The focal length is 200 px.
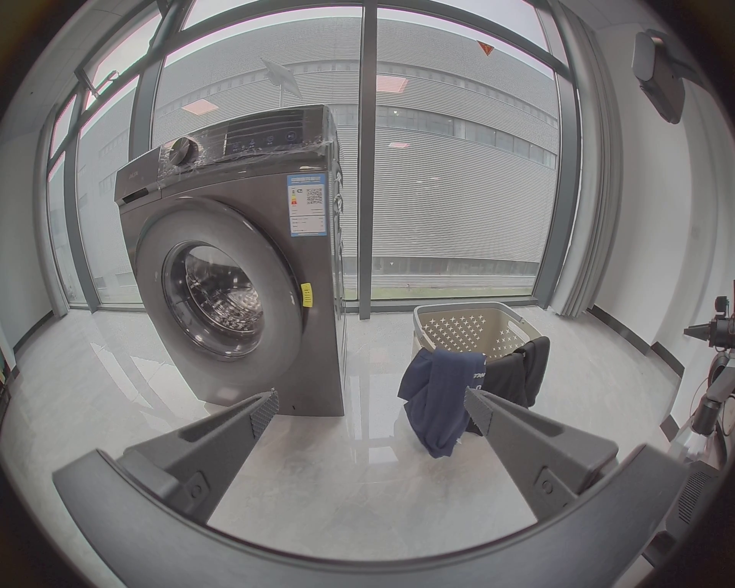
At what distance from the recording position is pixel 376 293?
1309mm

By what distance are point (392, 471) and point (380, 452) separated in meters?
0.068

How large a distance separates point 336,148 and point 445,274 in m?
1.124

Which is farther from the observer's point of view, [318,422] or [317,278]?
[318,422]

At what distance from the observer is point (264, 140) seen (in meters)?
0.261

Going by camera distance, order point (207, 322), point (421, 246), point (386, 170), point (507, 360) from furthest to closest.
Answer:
point (421, 246) → point (386, 170) → point (207, 322) → point (507, 360)

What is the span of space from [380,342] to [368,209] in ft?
2.182

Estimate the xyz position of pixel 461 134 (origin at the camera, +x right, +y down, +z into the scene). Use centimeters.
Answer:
(55.2, -92.6, 90.1)

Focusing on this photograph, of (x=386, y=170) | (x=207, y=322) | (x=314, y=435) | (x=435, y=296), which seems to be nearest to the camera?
(x=207, y=322)

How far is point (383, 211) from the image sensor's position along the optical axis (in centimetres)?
108.5

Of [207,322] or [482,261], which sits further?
[482,261]

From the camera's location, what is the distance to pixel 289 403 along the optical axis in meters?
0.563

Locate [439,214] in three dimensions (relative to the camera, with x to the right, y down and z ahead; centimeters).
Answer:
(43.3, -47.4, 111.2)

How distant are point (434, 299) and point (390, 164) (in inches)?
35.23

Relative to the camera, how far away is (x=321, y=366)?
494mm

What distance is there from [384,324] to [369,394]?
493 mm

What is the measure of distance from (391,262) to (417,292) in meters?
0.288

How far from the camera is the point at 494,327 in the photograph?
0.677 m

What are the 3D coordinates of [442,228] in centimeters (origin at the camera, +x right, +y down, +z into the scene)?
(46.5, -40.3, 115.0)

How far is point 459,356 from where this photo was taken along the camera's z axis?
406 millimetres

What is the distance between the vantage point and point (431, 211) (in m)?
1.100

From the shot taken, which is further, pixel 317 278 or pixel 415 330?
pixel 415 330

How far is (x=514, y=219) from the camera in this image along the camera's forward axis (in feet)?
3.760
